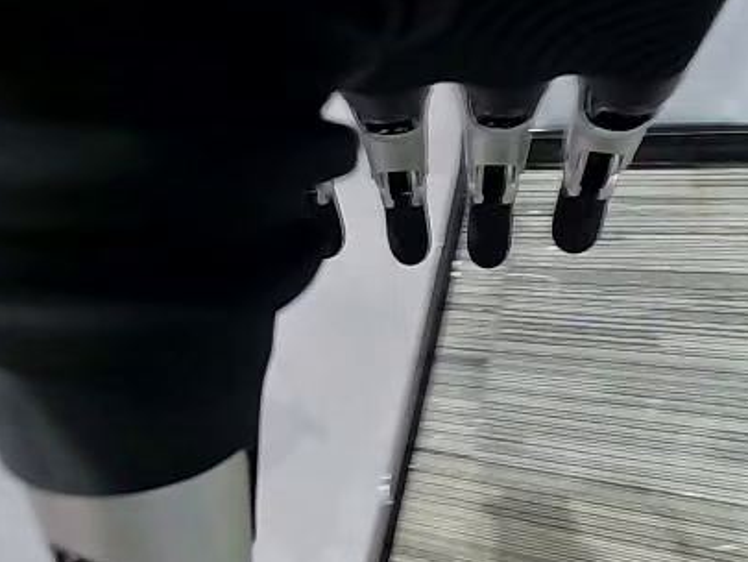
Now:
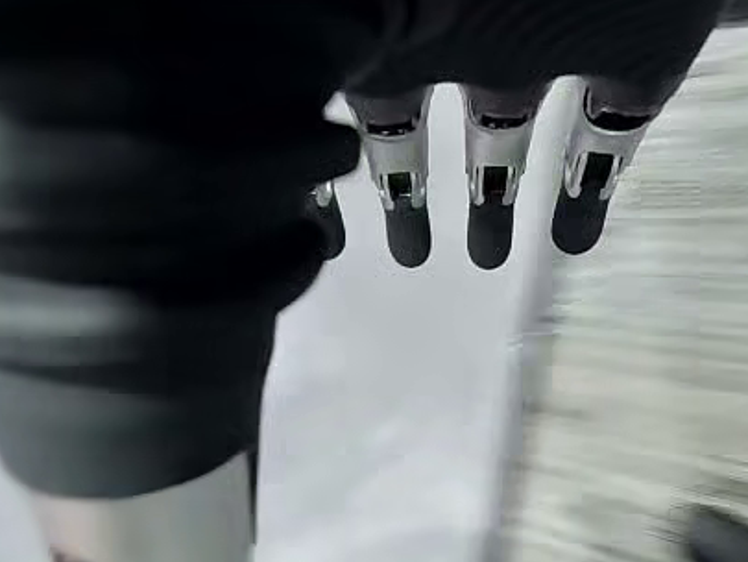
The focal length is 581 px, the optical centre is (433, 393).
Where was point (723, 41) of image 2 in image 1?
hidden
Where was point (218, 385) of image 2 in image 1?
on the gripper
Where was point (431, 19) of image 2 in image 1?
on the gripper
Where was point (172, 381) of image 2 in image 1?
on the gripper
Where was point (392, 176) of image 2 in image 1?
on the gripper
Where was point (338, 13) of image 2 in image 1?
on the gripper
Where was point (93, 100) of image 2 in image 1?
on the gripper
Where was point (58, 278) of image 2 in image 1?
on the gripper
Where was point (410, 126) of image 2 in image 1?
on the gripper
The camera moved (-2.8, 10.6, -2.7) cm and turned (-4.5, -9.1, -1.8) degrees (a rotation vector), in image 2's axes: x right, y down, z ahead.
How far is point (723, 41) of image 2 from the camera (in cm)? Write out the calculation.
Match in image 1: hidden, so can't triangulate
Estimated depth: about 67.7 cm
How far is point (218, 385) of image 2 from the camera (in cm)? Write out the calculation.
Match in image 1: it moves with the camera, so can't triangulate
Estimated depth: about 6.8 cm
